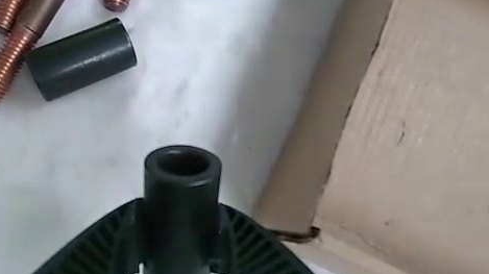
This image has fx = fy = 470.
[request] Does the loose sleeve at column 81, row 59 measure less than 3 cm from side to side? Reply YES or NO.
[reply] YES
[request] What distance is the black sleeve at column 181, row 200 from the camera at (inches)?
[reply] The camera is 4.4 in from the black sleeve at column 181, row 200.
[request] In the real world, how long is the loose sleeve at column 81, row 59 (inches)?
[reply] 1.4 in end to end.
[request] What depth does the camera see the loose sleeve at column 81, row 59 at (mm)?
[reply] Maybe 161 mm.
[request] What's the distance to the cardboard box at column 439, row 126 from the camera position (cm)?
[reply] Approximately 18.8 cm.
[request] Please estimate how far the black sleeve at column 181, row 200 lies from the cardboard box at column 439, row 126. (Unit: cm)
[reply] approx 12.7 cm
